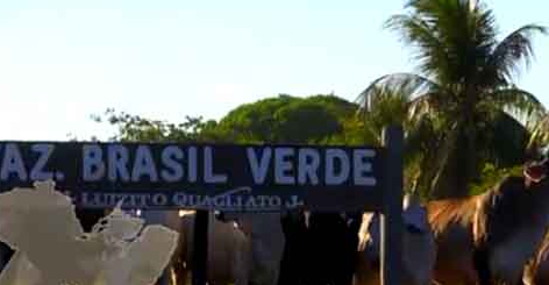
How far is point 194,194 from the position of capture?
50.9 ft

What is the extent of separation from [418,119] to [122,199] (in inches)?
561

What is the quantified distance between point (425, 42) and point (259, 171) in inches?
562

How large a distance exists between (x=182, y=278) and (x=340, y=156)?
3833 mm

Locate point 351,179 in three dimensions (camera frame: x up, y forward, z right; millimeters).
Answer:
(-355, 15839, 738)

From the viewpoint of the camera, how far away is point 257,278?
1900 centimetres

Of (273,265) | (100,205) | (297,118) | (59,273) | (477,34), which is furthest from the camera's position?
(297,118)

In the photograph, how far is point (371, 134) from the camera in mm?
30494

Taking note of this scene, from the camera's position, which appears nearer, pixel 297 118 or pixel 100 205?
pixel 100 205

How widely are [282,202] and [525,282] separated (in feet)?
16.1

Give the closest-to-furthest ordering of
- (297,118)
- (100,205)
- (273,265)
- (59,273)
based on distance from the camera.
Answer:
(59,273) < (100,205) < (273,265) < (297,118)

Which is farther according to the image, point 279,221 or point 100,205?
point 279,221

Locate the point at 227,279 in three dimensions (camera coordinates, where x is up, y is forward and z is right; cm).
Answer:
(-161, 1945, -55)

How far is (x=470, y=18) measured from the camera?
29440 millimetres

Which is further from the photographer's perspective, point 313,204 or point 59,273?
point 313,204

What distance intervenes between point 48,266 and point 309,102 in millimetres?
40217

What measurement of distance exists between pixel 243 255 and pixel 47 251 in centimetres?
679

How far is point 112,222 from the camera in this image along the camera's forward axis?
44.4ft

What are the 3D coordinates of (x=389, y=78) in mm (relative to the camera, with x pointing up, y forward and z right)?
(1129, 29358, 2022)

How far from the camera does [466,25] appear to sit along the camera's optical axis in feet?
96.3

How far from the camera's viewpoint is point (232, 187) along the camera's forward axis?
15600 millimetres

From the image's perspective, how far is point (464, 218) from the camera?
19015mm

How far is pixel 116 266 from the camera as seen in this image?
41.0 feet
